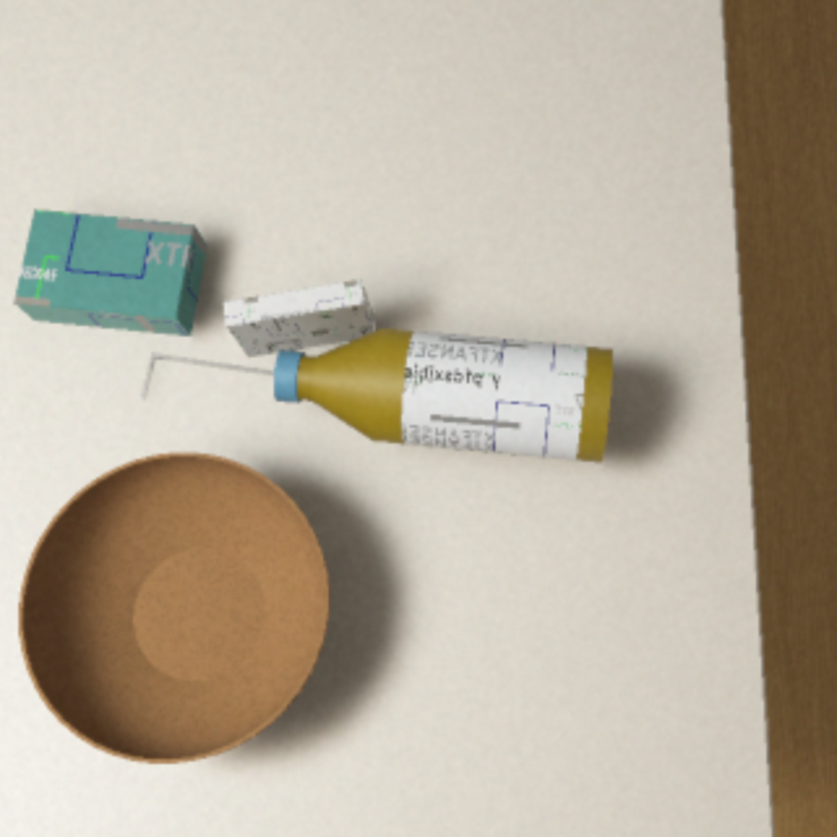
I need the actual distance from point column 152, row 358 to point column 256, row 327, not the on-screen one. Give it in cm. 8.6
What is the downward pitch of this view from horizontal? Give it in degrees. 74
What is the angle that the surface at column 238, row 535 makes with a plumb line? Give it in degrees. 58
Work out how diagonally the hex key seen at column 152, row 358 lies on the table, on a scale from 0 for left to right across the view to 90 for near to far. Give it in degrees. 10
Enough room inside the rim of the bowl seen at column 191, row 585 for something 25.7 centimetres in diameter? No.
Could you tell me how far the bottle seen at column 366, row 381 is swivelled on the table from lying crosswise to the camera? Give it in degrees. 7
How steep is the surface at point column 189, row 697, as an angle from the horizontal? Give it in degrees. 31
